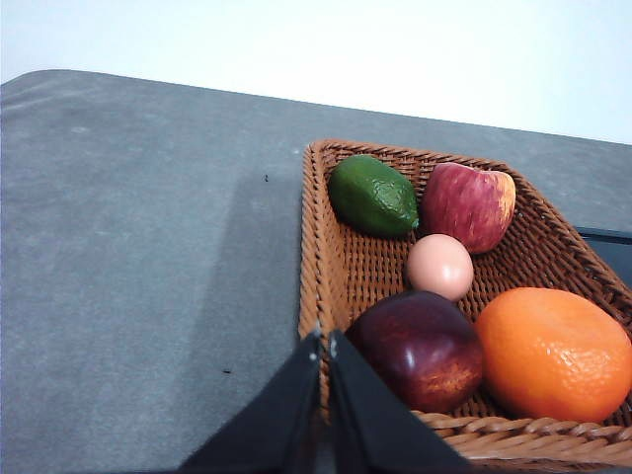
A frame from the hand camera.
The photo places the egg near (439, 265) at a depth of 293 mm.
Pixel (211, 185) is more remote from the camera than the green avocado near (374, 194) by 82 mm.
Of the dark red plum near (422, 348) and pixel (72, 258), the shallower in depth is the dark red plum near (422, 348).
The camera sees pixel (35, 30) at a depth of 627 mm.
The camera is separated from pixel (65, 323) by 265 mm.
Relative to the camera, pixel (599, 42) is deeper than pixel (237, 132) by 117 mm.
